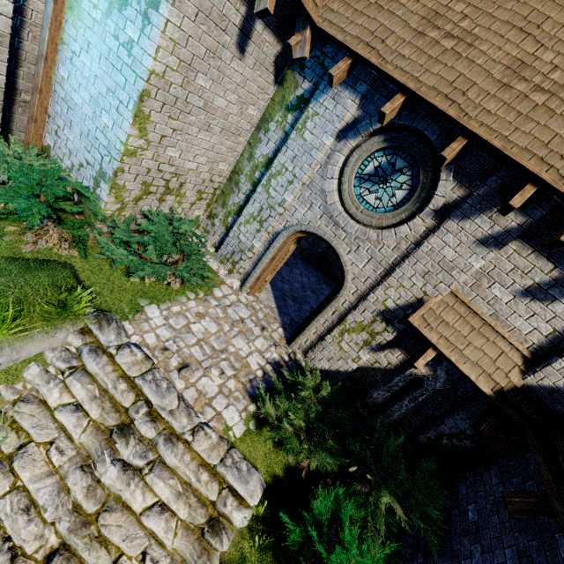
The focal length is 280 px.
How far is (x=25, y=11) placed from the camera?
17.3 feet

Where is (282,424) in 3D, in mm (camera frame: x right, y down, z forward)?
(8, 2734, 5418)

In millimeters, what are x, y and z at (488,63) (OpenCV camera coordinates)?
(3572, -3786, 4875)

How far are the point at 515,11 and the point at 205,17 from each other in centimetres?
552

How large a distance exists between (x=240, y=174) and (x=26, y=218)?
4670 millimetres

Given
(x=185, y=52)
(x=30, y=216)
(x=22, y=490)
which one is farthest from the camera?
(x=30, y=216)

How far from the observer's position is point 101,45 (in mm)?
5090

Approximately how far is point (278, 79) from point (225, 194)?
3.06 metres

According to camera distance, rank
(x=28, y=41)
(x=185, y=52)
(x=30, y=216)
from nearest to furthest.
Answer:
(x=185, y=52)
(x=30, y=216)
(x=28, y=41)

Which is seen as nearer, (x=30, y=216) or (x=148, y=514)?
(x=148, y=514)

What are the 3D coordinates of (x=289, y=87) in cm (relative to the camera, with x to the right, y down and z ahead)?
(17, -452, 656)

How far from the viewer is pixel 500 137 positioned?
14.9 feet

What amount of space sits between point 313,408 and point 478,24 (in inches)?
309

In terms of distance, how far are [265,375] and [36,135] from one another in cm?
769

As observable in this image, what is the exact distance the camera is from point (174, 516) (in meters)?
4.46

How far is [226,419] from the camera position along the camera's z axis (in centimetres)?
538

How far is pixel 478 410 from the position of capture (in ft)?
18.1

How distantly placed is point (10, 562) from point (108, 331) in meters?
3.24

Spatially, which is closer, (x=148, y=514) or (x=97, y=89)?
(x=148, y=514)

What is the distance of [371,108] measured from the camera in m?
5.69

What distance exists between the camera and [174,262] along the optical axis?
639 cm

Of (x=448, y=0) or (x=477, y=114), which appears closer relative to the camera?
(x=477, y=114)

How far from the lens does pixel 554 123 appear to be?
4473mm
